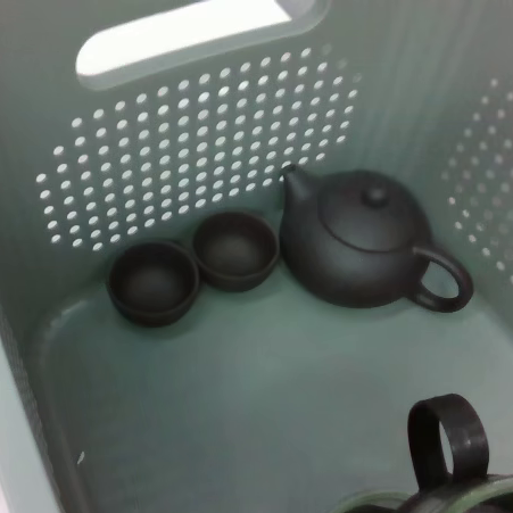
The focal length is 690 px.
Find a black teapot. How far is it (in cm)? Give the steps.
Location: (357, 245)
Edges: (373, 306), (381, 174)
Span in pixels = √((381 − 373)² + (306 − 174)²) = 132 px
Actual span ≈ 7.0 cm
Distance from the camera = focal length × actual span / span in pixels = 690 × 7.0 / 132 = 36.6 cm
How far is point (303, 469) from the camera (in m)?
0.332
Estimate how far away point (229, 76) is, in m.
0.318
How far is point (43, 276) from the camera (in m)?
0.347
